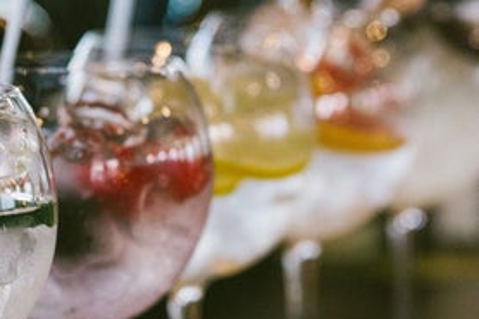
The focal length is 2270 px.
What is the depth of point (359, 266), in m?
1.826
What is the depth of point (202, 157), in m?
0.909
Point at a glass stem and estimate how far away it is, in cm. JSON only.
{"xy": [405, 299], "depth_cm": 145.3}
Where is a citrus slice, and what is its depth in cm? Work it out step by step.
Pixel: (357, 135)
Edges: (317, 130), (402, 138)
Span in pixels = sqrt((402 - 317)**2 + (138 - 130)**2) = 85 px
Real span ~ 4.6 cm
Depth = focal length * real span / span in pixels = 2270 * 4.6 / 85 = 122.8 cm
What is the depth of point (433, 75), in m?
1.340
